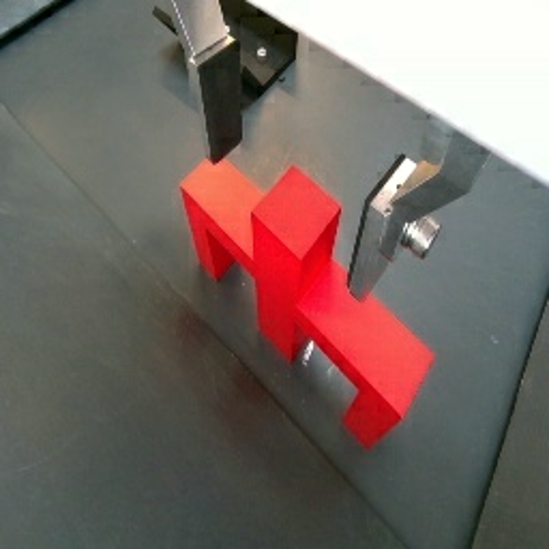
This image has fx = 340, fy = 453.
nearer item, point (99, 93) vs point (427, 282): Point (427, 282).
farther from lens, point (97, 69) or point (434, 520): Point (97, 69).
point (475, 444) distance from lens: 8 inches.
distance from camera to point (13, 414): 5 inches.
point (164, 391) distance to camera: 7 inches.
